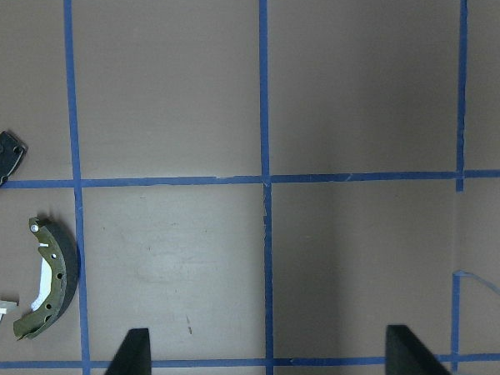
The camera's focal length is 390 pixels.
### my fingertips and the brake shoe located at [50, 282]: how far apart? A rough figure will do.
0.41 m

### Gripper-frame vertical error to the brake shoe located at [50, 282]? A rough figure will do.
down: 0.09 m

